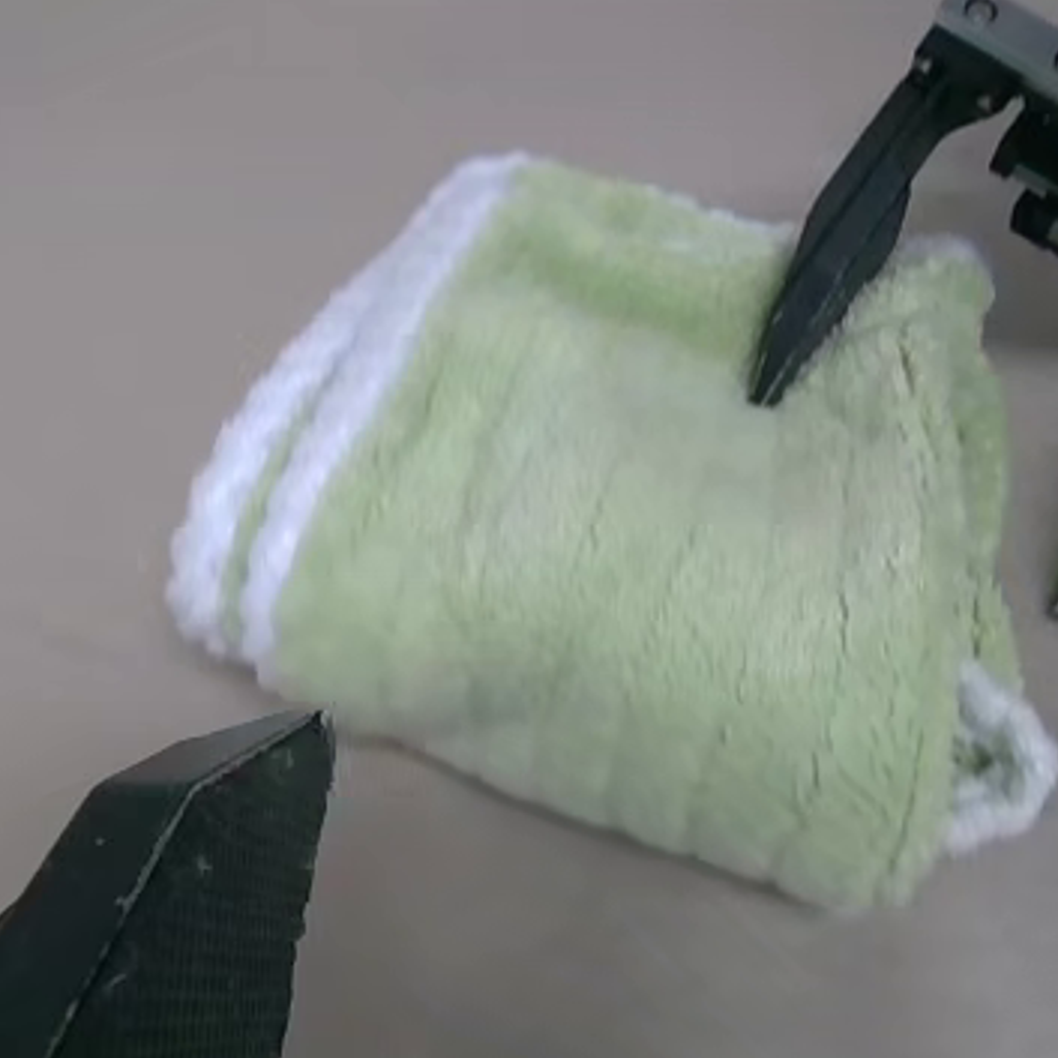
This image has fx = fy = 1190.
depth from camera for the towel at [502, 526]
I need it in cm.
18.3
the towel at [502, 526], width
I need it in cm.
13.5
